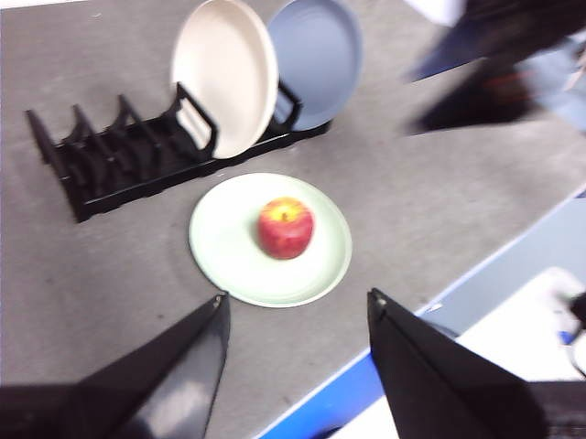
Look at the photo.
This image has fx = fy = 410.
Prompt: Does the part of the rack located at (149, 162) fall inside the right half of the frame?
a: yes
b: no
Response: b

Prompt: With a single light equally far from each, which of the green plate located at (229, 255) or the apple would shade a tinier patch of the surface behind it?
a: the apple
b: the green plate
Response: a

